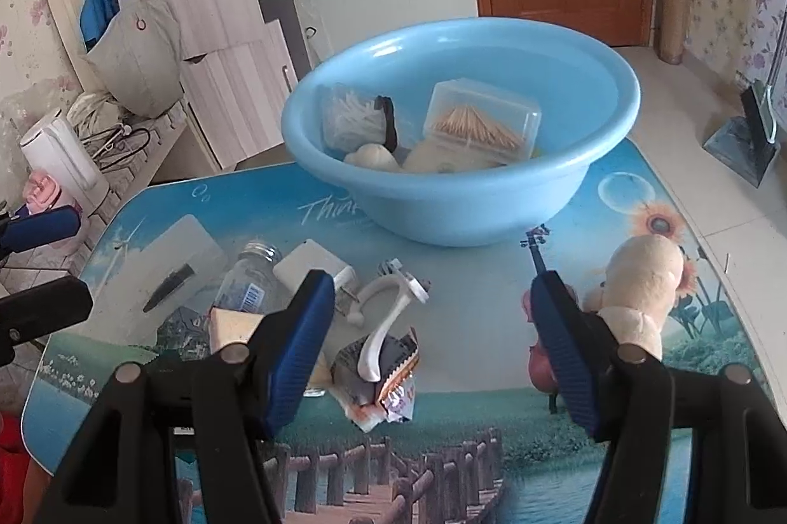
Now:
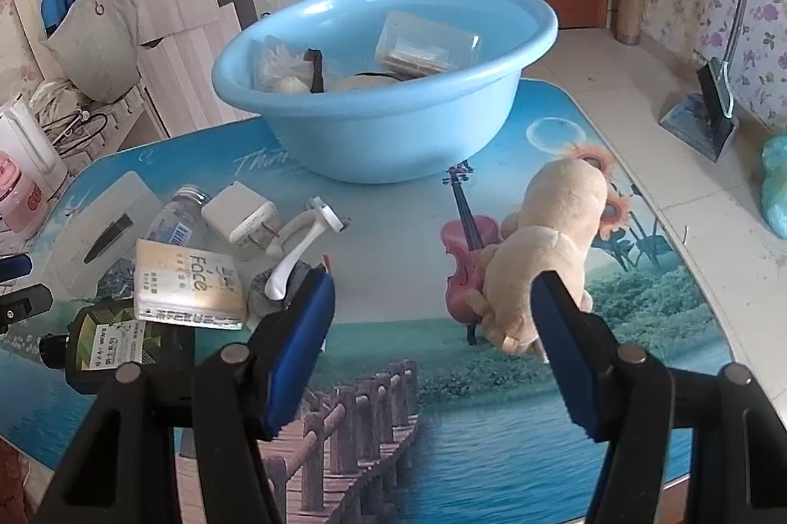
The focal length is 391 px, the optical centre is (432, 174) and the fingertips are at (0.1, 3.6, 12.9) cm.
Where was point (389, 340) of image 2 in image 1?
[474, 409]
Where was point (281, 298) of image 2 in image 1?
[376, 379]
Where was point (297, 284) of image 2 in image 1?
[388, 362]
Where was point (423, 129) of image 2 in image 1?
[509, 203]
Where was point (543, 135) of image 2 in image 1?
[615, 193]
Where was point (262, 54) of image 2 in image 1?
[331, 103]
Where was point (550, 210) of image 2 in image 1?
[634, 291]
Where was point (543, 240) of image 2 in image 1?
[630, 325]
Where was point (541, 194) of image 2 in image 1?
[625, 273]
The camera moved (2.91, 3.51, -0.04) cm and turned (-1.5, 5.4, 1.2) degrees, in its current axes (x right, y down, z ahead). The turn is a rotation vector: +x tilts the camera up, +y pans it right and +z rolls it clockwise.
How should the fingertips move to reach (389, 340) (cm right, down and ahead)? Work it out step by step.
Same point in image 1: (474, 409)
Lens distortion: too large to triangulate
Estimated depth ≈ 18.1 cm
Right of the camera ≈ -2.1 cm
Down from the camera ≈ 8.3 cm
From the fingertips = (right, down, depth) - fingertips = (-2.1, 8.3, 18.1) - (0.1, 3.6, 12.9) = (-2.2, 4.7, 5.2) cm
Would the fingertips close on that exact spot? no
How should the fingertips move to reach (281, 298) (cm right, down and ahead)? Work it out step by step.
Same point in image 1: (376, 379)
Lens distortion: too large to triangulate
Estimated depth ≈ 16.3 cm
Right of the camera ≈ -6.9 cm
Down from the camera ≈ 5.7 cm
From the fingertips = (right, down, depth) - fingertips = (-6.9, 5.7, 16.3) - (0.1, 3.6, 12.9) = (-7.0, 2.1, 3.4) cm
Would the fingertips close on that exact spot? no
